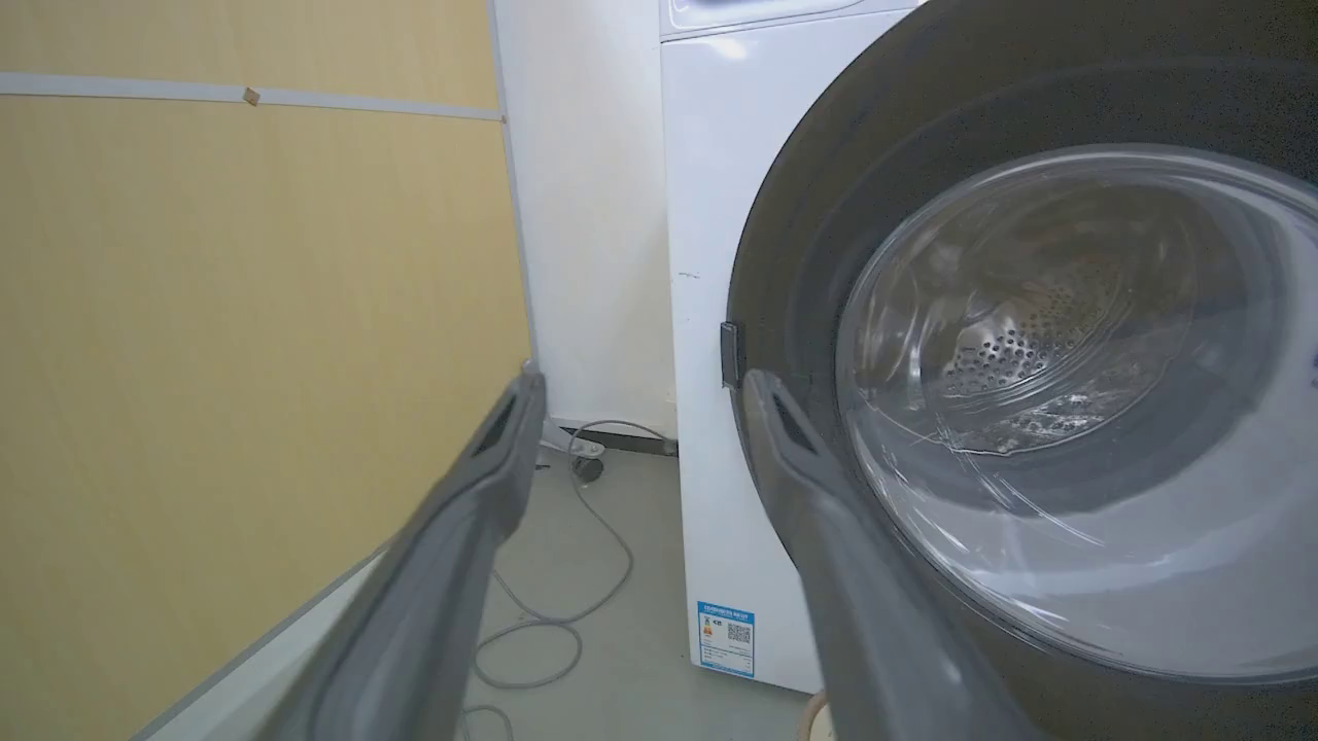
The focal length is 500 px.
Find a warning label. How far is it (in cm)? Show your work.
Position in the image: (725, 624)
Endpoints: (699, 639), (754, 639)
Apparent span = 754 - 699 = 55 px
Physical span ~ 6.9 cm
Distance = focal length * physical span / apparent span = 500 * 6.9 / 55 = 62.7 cm
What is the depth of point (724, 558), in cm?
56.7
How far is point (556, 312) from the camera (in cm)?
115.8
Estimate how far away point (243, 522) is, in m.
0.656
